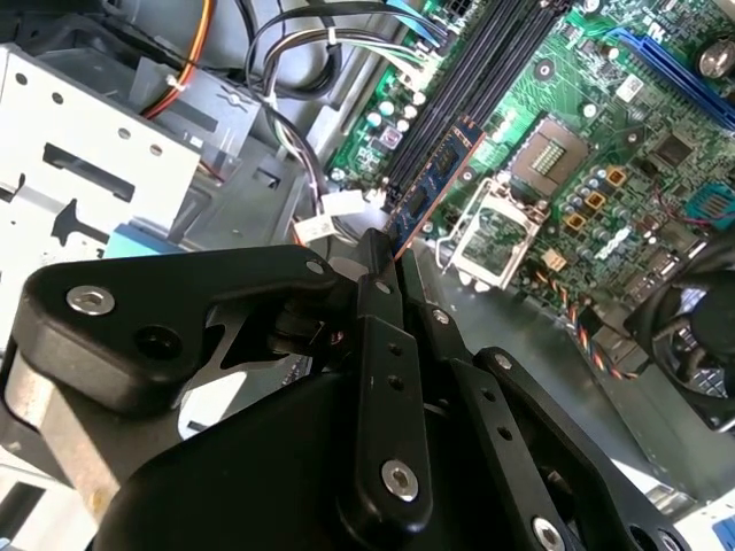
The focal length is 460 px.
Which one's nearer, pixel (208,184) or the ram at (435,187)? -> That's the ram at (435,187).
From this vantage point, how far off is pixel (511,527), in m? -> Pixel (511,527) sits about 0.062 m away.
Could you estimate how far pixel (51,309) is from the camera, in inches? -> Looks like 2.6 in.
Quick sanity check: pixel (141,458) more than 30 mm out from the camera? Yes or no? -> yes
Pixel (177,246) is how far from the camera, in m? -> I'd say 0.160 m.
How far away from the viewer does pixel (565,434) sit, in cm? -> The depth is 9.5 cm.
